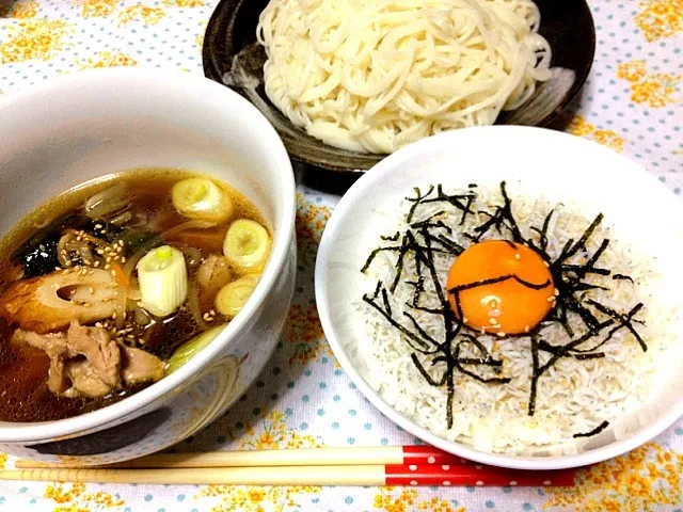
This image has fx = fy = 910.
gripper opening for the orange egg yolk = 4 centimeters.
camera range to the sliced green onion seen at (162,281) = 32 centimeters.
